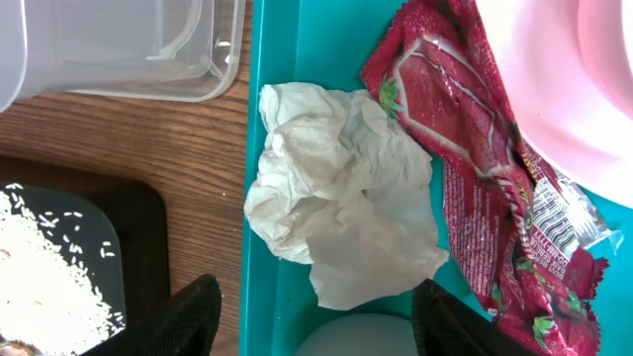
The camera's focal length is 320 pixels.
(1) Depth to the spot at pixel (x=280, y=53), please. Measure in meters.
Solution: Approx. 0.145 m.
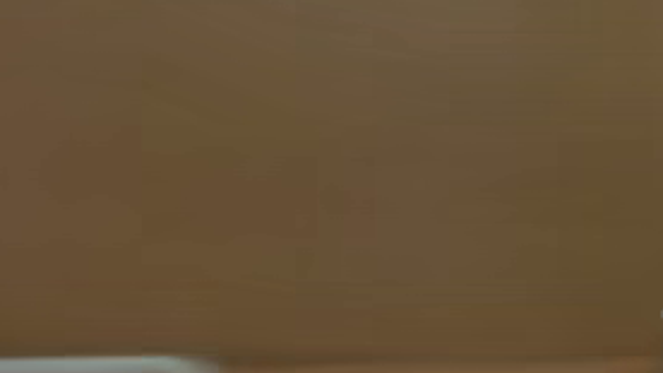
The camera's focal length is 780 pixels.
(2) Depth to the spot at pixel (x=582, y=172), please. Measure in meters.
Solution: Approx. 0.631 m.
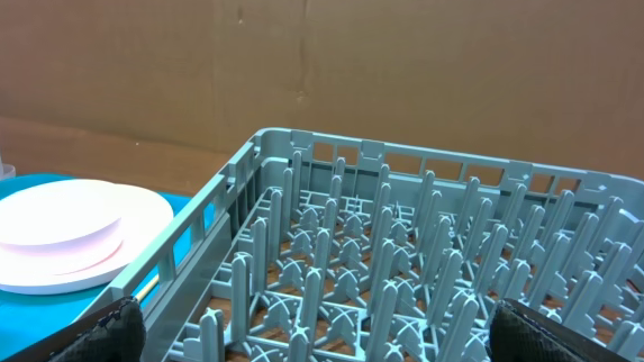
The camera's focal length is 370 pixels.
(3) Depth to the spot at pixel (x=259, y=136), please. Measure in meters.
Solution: Approx. 0.454 m.
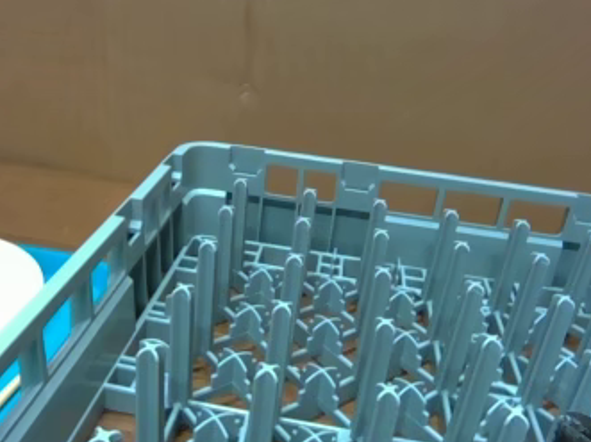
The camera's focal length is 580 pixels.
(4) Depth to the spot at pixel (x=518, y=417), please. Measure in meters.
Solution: Approx. 0.232 m.
